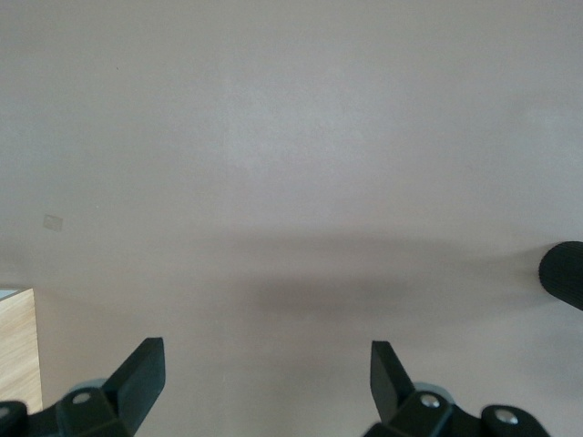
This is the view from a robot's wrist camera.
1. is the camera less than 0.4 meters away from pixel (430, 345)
No.
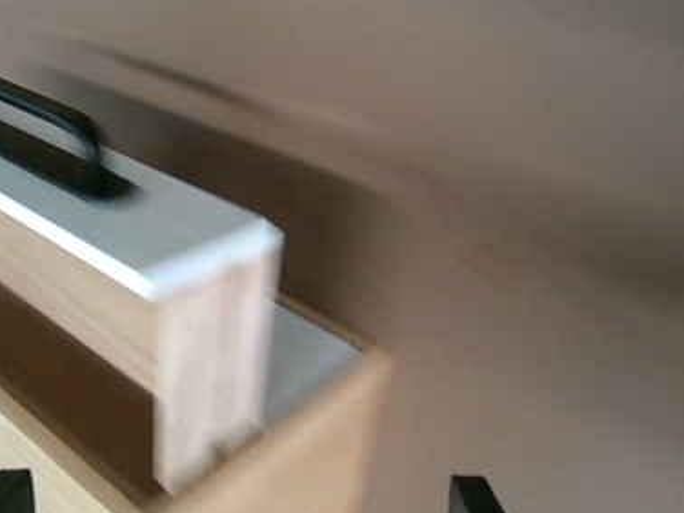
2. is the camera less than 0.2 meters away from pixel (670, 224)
No.
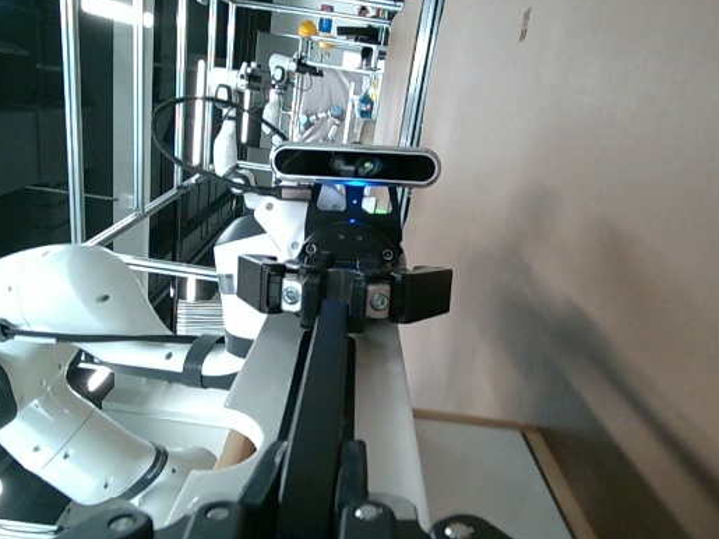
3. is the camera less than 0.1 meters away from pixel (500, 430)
No.
